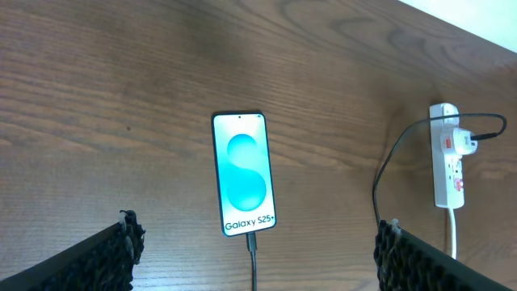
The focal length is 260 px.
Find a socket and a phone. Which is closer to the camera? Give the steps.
Socket: pixel (447, 169), depth ≈ 49.6 cm
Phone: pixel (239, 132), depth ≈ 34.7 cm
Compare the depths: 34.7 < 49.6
Closer: phone
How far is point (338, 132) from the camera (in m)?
0.429
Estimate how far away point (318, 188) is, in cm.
40.1
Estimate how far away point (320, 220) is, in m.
0.397
